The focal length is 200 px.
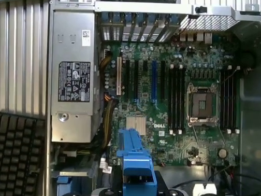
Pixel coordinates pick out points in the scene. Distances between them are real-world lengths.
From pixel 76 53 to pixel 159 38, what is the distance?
0.202m

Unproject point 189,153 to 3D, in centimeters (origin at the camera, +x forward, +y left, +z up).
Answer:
(48.2, -13.8, -13.0)

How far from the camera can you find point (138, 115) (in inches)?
18.52

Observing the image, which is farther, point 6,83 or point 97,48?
point 6,83

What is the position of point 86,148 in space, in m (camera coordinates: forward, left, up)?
(0.395, 0.087, -0.098)

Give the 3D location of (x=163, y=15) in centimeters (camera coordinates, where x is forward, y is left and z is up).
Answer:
(34.7, -5.5, 13.9)

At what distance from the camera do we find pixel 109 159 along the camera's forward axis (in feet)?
1.506

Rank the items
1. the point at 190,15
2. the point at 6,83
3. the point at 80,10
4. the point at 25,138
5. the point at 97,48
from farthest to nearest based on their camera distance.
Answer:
the point at 6,83
the point at 25,138
the point at 97,48
the point at 190,15
the point at 80,10

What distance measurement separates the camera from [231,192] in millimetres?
485

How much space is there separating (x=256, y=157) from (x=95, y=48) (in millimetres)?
400

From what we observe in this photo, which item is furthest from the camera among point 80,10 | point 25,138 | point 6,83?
point 6,83

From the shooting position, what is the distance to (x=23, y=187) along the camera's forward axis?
443 millimetres

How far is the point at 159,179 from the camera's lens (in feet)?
0.394

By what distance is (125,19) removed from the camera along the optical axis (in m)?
0.353

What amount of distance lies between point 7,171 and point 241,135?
0.542 metres

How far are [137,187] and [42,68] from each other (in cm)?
44.4

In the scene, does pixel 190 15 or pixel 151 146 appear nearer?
pixel 190 15

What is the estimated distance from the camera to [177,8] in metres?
0.331

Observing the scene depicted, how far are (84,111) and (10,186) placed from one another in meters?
0.286

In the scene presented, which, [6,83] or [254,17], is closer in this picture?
[254,17]

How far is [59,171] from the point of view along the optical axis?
33.3 centimetres

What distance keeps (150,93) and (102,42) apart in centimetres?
16.2

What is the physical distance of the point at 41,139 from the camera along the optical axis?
44.8cm
